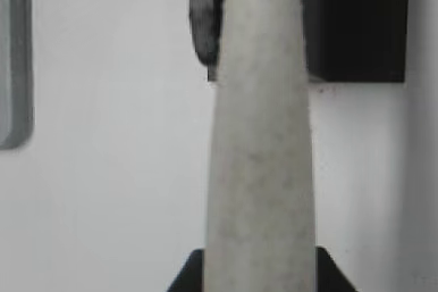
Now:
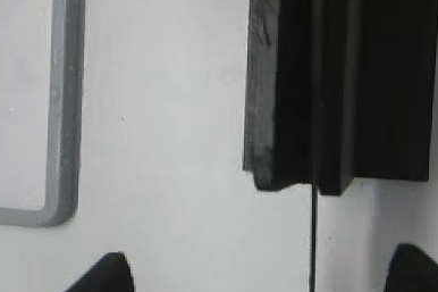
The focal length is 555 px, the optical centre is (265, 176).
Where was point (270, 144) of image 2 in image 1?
[210, 5]
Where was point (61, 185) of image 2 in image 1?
[14, 104]
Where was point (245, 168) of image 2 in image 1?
[209, 79]
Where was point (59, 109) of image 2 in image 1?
[6, 21]
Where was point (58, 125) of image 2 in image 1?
[6, 39]
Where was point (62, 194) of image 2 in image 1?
[16, 114]
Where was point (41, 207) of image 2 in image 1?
out of view
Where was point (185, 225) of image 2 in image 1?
[148, 143]
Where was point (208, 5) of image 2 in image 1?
out of view
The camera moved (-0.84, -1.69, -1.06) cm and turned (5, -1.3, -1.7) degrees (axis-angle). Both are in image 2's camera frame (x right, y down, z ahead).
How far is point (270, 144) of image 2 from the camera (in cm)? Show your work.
Same point in image 1: (210, 5)
Lens distortion: small
With the camera's turn undone = (210, 5) rotated by (-5, 1.3, 1.7) degrees = (228, 56)
Shift in y = 56 - 144 = -88 px
Pixels from centre = 56 - 176 = -120 px
Depth = (focal length · move down - pixels from centre · move ahead) / shift = (555 · (-1.69) - (-120) · (-1.06)) / (-88) = (-937.95 - 127.2) / (-88) = -1065.15 / (-88) = 12.1 cm
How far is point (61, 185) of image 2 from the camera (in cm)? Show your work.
Same point in image 1: (14, 104)
Lens distortion: small
With the camera's turn undone = (14, 104) rotated by (-5, 1.3, 1.7) degrees = (32, 146)
Shift in y = 146 - 185 = -39 px
Pixels from centre = 146 - 176 = -30 px
Depth = (focal length · move down - pixels from centre · move ahead) / shift = (555 · (-1.69) - (-30) · (-1.06)) / (-39) = (-937.95 - 31.8) / (-39) = -969.75 / (-39) = 24.9 cm
